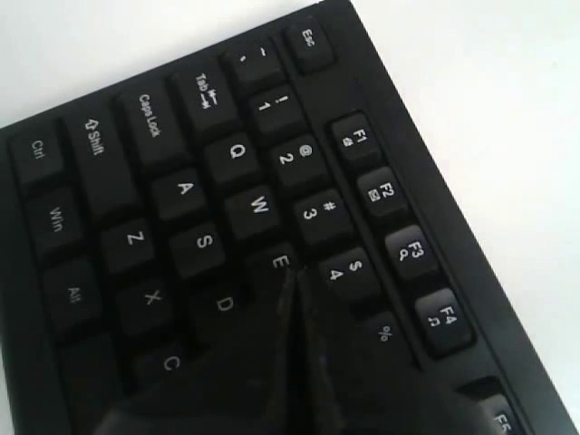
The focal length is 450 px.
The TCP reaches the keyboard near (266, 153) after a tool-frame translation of 8 mm left, 38 mm up and 36 mm forward.
